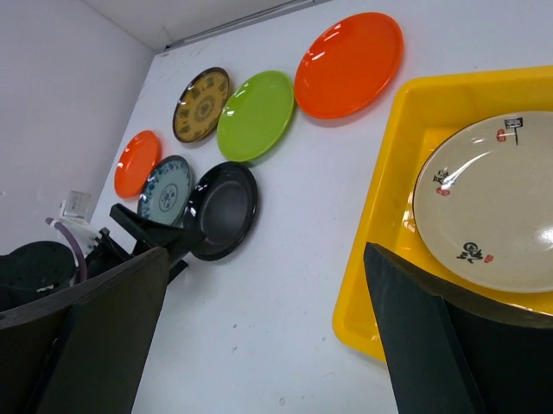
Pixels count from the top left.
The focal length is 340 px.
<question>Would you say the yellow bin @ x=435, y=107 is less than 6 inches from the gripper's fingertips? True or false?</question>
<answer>false</answer>
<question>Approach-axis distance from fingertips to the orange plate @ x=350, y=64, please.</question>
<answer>Something like 34.2 centimetres.</answer>
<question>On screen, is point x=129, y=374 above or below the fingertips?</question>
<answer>In the photo, point x=129, y=374 is below the fingertips.</answer>
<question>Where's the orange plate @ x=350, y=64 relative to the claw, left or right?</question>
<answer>Should be right.</answer>
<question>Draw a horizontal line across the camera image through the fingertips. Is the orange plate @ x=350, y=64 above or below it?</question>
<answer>The orange plate @ x=350, y=64 appears above the fingertips in the camera image.</answer>
